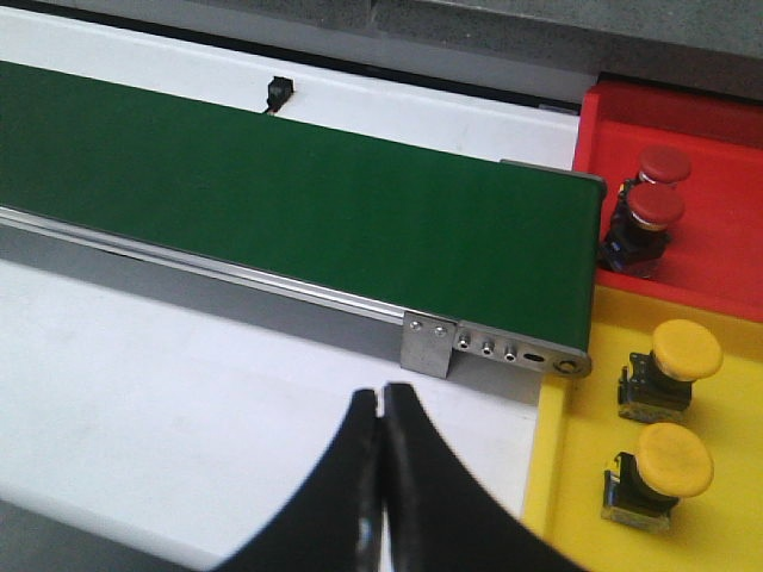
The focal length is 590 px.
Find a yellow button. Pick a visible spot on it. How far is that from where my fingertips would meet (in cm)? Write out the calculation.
Where the fingertips would meet: at (393, 433), depth ≈ 11.7 cm
Yellow button: at (674, 461), depth ≈ 29.5 cm
Ahead = object depth - fingertip depth = 29.5 - 11.7 = 17.8 cm
Right of the fingertips ≈ 14.4 cm
Down from the fingertips ≈ 6.2 cm
Total distance = sqrt(ahead^2 + right^2 + down^2) = sqrt(17.8^2 + 14.4^2 + 6.2^2) = 23.7 cm
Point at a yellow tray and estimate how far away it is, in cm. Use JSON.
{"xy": [717, 529], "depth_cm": 34.6}
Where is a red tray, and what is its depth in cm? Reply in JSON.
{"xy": [711, 267], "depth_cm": 46.9}
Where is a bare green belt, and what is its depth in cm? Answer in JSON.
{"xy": [422, 238], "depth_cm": 39.5}
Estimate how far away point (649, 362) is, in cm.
35.8
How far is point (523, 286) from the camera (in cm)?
37.2
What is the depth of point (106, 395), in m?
0.399
